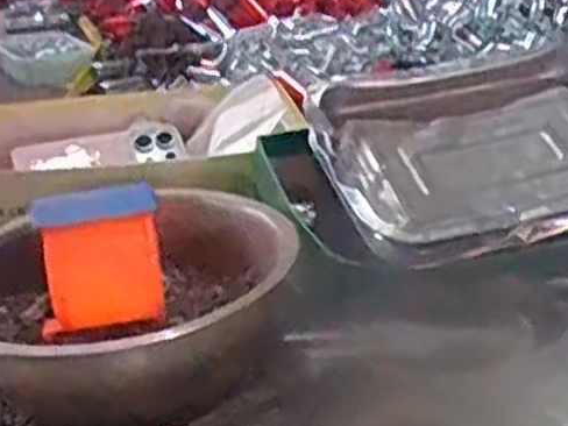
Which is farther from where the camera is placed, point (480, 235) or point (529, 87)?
point (529, 87)

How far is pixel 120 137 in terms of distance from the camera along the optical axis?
2.907 ft

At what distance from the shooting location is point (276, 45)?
118.5 cm

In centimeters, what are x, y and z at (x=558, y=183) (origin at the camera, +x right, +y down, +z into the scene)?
(20.6, -2.2, 67.4)

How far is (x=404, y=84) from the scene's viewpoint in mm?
713

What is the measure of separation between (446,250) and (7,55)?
1079 millimetres

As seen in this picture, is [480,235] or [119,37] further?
[119,37]

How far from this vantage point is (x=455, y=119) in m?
0.724

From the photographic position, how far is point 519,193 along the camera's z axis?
0.672 metres

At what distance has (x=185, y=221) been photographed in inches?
24.51

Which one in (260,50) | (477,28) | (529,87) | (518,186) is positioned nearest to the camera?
(518,186)

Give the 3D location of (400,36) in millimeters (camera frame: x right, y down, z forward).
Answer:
(134, -202, 1034)

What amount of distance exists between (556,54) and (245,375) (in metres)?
0.391

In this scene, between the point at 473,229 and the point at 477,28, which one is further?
the point at 477,28

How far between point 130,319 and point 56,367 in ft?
0.229

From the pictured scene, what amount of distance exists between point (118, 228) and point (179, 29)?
0.866 metres

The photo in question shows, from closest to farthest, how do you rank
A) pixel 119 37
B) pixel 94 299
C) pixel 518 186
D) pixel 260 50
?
1. pixel 94 299
2. pixel 518 186
3. pixel 260 50
4. pixel 119 37

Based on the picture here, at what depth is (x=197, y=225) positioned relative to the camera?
62.7cm

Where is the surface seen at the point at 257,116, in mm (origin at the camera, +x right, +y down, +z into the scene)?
(-24, -88, 831)

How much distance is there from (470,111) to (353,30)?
40.8cm

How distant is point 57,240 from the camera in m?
0.505

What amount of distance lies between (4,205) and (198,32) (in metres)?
0.654

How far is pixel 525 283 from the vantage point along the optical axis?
68.7cm
